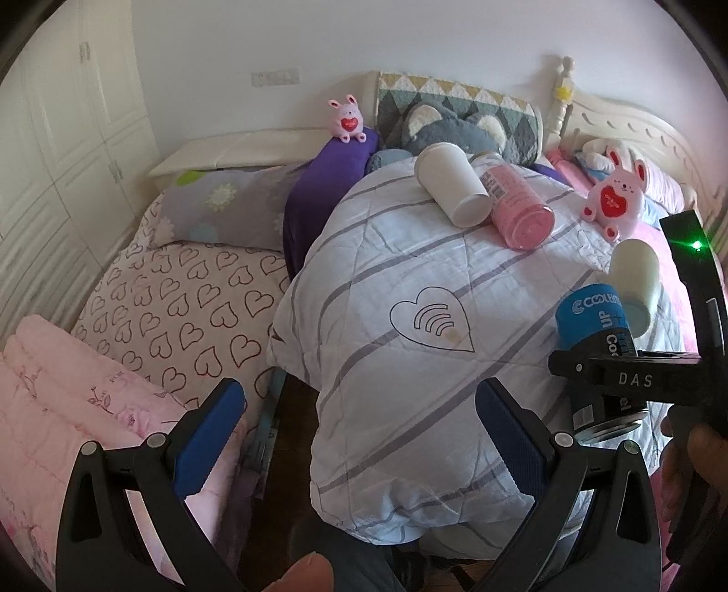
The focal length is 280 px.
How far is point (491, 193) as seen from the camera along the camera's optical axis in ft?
0.894

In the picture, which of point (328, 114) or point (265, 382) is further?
point (328, 114)

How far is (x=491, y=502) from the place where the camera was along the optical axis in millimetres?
140

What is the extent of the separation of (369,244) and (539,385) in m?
0.198

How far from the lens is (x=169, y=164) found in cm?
106.8

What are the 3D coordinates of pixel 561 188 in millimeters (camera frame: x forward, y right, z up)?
(395, 385, 210)

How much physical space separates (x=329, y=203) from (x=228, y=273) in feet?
1.414

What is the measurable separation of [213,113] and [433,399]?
65.91 inches

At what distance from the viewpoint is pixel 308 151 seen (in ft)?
3.293

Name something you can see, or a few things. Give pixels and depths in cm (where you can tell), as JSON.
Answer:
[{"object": "heart-print mattress", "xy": [181, 296], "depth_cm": 76.6}, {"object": "headboard", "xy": [614, 122]}, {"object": "quilt", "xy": [387, 273], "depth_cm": 24.3}]

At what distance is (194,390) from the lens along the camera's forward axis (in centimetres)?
58.7

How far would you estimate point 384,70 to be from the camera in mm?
901

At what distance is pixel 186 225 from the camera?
0.883 m

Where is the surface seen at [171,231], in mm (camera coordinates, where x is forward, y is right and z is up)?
(896, -725, 267)

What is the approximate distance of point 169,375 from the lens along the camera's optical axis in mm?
605

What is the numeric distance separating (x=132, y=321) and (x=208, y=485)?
655 millimetres

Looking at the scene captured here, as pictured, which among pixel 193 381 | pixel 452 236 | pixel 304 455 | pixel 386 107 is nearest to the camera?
pixel 452 236

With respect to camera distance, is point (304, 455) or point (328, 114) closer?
point (304, 455)
